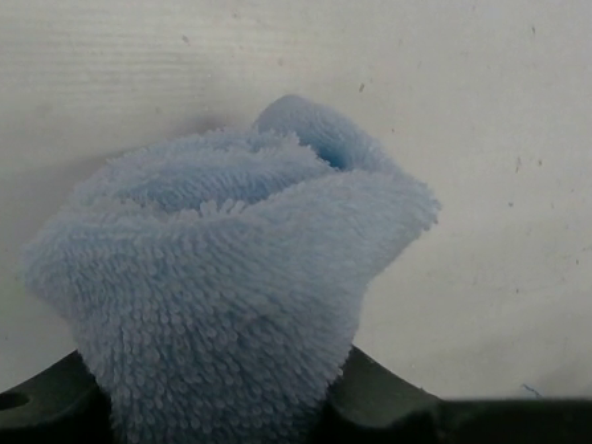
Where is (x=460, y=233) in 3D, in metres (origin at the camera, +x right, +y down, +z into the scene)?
(0.079, 0.006, 0.258)

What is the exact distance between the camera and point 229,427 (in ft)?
0.262

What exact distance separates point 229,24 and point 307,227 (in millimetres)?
127

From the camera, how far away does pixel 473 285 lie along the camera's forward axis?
0.268 m

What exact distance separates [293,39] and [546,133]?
14.9cm

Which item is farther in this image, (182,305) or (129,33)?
(129,33)

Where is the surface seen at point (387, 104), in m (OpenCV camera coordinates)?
(0.039, -0.051, 0.225)

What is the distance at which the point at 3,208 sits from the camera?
0.164 meters

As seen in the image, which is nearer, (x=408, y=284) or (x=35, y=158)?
(x=35, y=158)

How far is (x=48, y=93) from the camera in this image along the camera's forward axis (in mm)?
164

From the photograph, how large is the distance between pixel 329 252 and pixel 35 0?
137 millimetres

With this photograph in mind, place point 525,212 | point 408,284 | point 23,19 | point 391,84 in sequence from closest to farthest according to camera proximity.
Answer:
1. point 23,19
2. point 391,84
3. point 408,284
4. point 525,212

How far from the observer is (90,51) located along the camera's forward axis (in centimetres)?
16.7

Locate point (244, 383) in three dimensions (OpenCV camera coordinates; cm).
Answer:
(-0.8, 2.5, 8.0)

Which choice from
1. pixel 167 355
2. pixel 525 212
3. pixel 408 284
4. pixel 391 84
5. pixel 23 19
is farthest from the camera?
pixel 525 212

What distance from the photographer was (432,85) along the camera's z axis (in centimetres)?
23.3

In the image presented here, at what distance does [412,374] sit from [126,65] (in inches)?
7.66

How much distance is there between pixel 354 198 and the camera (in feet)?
0.305

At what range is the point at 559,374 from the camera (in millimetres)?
313

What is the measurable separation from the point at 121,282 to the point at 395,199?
5.2cm

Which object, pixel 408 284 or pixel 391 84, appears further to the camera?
pixel 408 284

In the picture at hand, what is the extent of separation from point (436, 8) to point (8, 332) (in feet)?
0.705

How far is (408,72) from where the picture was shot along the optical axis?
0.226 metres
